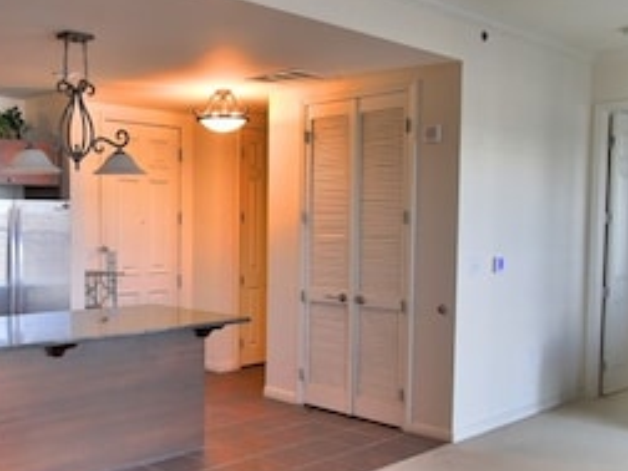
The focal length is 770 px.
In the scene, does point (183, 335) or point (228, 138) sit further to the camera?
point (228, 138)

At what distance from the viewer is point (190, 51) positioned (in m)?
4.64

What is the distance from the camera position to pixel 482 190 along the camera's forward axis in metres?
5.59

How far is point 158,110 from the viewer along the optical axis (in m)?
7.07

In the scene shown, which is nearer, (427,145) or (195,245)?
(427,145)

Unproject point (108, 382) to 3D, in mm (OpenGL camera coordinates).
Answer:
(-1197, -856, -4322)

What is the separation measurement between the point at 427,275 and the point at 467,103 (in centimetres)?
116

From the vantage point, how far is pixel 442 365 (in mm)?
5445

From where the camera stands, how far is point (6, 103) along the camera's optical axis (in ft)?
20.5

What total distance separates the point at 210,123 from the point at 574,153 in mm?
2948

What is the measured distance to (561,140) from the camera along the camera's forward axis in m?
6.47

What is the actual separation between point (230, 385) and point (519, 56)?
11.5 feet

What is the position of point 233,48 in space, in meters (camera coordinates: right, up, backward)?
(-0.50, 1.10, -4.63)

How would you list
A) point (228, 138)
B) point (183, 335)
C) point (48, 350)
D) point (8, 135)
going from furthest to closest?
point (228, 138) → point (8, 135) → point (183, 335) → point (48, 350)

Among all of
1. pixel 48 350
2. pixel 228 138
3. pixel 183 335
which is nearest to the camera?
pixel 48 350

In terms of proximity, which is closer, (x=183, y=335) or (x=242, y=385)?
(x=183, y=335)

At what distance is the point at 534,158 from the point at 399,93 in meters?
1.19

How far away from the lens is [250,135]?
25.3 feet

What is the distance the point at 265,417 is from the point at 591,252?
9.93ft

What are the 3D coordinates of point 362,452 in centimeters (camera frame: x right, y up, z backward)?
(29, -139, -503)

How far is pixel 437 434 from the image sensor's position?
213 inches

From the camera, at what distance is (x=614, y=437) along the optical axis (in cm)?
570

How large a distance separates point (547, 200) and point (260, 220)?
2.74m
